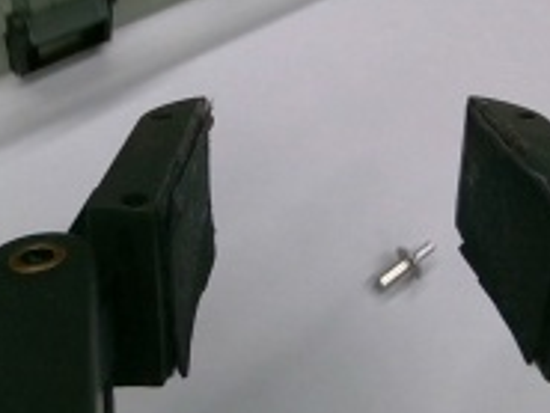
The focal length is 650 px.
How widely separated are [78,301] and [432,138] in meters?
0.14

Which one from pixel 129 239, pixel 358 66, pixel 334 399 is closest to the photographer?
pixel 129 239

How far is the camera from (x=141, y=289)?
81 millimetres

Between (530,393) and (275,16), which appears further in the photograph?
(275,16)

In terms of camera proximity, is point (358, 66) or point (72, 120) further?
point (358, 66)

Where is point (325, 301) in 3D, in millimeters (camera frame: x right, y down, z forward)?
(12, 23, 158)

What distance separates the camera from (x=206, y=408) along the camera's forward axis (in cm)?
14.2

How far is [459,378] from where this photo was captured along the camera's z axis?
0.506ft

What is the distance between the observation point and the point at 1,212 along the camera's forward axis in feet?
0.51

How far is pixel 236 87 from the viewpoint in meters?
0.18

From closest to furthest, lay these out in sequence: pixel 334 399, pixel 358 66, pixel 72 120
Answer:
pixel 334 399
pixel 72 120
pixel 358 66

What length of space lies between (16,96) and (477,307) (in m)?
0.13

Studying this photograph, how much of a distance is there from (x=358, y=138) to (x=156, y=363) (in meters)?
0.11

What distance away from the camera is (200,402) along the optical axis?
0.14m

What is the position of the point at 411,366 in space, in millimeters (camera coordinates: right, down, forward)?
(32, 37, 154)

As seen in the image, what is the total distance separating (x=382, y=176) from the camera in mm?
179

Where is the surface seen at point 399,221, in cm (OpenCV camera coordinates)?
(3.4, 0.4, 17.3)

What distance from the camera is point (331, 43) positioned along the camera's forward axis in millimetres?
201

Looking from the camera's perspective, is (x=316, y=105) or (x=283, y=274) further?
(x=316, y=105)

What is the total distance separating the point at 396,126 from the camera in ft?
0.62
